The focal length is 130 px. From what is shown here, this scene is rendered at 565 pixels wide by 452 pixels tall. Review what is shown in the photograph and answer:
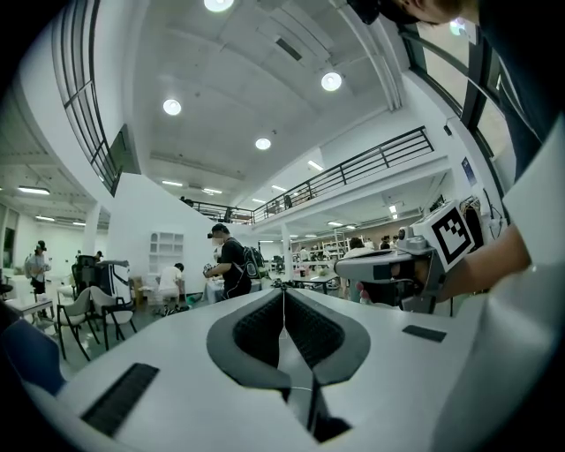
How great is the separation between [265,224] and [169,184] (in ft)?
26.740

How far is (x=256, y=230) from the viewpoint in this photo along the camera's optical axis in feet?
26.722

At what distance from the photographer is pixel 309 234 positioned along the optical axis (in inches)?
381.56

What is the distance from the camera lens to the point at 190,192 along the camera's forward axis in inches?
371.18

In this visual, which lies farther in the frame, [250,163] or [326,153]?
[250,163]

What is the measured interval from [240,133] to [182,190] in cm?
683.9

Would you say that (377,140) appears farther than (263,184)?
No

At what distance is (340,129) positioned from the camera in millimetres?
4815

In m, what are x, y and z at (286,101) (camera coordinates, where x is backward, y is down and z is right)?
(-4.474, -5.126, 0.126)

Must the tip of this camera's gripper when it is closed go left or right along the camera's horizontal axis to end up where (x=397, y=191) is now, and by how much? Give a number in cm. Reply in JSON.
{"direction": "right", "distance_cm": 392.3}

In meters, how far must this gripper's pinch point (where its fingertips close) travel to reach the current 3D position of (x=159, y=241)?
5.303

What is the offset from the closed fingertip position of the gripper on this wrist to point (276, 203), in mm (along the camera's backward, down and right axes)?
(-7884, -1267, -413)

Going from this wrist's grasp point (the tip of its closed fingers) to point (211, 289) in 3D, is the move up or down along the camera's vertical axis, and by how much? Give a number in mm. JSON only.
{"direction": "down", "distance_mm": 996}

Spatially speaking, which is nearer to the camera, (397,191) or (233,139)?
(397,191)

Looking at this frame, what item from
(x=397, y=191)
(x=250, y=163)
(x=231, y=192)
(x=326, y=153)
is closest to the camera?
(x=397, y=191)

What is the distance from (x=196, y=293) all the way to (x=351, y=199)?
20.773 ft

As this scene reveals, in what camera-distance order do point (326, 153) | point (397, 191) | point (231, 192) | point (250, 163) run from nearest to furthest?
point (397, 191) → point (326, 153) → point (250, 163) → point (231, 192)

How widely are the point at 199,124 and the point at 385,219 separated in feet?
41.252

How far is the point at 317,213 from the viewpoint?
17.371 feet

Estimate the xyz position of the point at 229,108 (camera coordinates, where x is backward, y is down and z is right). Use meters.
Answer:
(-4.342, -4.853, -2.280)

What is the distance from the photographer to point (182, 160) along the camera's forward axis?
21.170 feet

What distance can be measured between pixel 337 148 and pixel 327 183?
162.4 centimetres

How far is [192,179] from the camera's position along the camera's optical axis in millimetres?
8387

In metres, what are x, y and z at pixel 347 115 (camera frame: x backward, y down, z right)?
(-4.506, -4.686, 2.757)

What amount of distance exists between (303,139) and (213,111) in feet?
14.549

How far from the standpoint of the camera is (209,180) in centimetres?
894.0

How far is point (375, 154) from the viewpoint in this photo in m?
3.855
